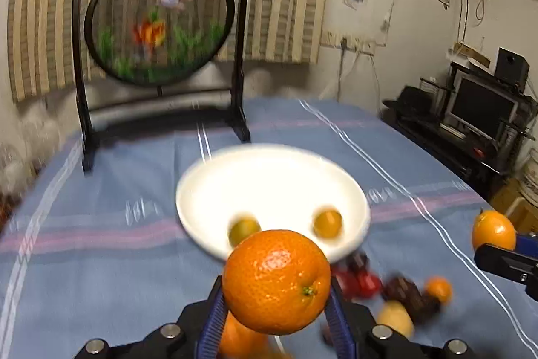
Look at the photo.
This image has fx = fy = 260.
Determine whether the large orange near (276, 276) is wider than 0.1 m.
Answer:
Nope.
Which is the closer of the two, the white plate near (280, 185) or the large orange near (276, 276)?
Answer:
The large orange, by the look of it.
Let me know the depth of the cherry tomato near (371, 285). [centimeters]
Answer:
It's about 25.1 cm away.
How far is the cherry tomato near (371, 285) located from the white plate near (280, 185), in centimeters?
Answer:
I'd say 21.2 cm.
